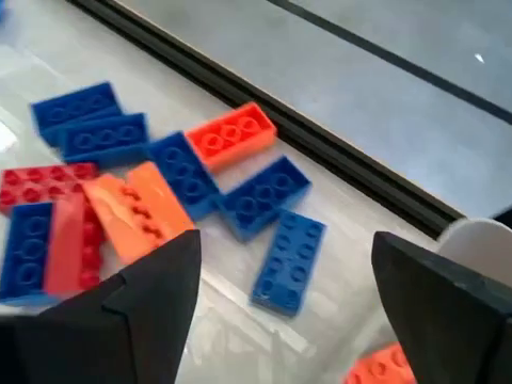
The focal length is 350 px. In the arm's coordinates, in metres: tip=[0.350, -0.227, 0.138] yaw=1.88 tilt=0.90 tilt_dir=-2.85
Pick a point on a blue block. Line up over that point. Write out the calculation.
Blue block: at (287, 268)
Where the gripper would land: (264, 327)
Error right in the image ~ 0.014 m
Error up in the image ~ 0.032 m
Image right, in the arm's axes = (cos(yaw), sin(yaw)) = (cos(1.88), sin(1.88)) = (-0.304, 0.953)
Image up, in the arm's axes = (-sin(yaw), cos(yaw)) = (-0.953, -0.304)
Move = error right * image right + error up * image up = 0.014 * (-0.304, 0.953) + 0.032 * (-0.953, -0.304) = (-0.035, 0.004) m
Goal = tip + move = (0.350, -0.227) + (-0.035, 0.004) = (0.315, -0.223) m
Distance to move = sqrt((-0.035)**2 + 0.004**2) = 0.035 m
Lined up already (within 0.02 m)? 0.035 >= 0.02, so no
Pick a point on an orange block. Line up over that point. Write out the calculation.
Orange block: at (239, 133)
Where the gripper would land: (264, 327)
Error right in the image ~ -0.019 m
Error up in the image ~ 0.137 m
Image right, in the arm's axes = (cos(yaw), sin(yaw)) = (cos(1.88), sin(1.88)) = (-0.304, 0.953)
Image up, in the arm's axes = (-sin(yaw), cos(yaw)) = (-0.953, -0.304)
Move = error right * image right + error up * image up = -0.019 * (-0.304, 0.953) + 0.137 * (-0.953, -0.304) = (-0.125, -0.060) m
Goal = tip + move = (0.350, -0.227) + (-0.125, -0.060) = (0.225, -0.287) m
Distance to move = sqrt((-0.125)**2 + (-0.060)**2) = 0.139 m
Lined up already (within 0.02 m)? 0.139 >= 0.02, so no
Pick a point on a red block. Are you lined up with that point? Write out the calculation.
Red block: at (76, 233)
Where the gripper would land: (264, 327)
Error right in the image ~ -0.119 m
Error up in the image ~ 0.048 m
Image right, in the arm's axes = (cos(yaw), sin(yaw)) = (cos(1.88), sin(1.88)) = (-0.304, 0.953)
Image up, in the arm's axes = (-sin(yaw), cos(yaw)) = (-0.953, -0.304)
Move = error right * image right + error up * image up = -0.119 * (-0.304, 0.953) + 0.048 * (-0.953, -0.304) = (-0.010, -0.128) m
Goal = tip + move = (0.350, -0.227) + (-0.010, -0.128) = (0.340, -0.355) m
Distance to move = sqrt((-0.010)**2 + (-0.128)**2) = 0.128 m
Lined up (within 0.02 m)? 0.128 >= 0.02, so no
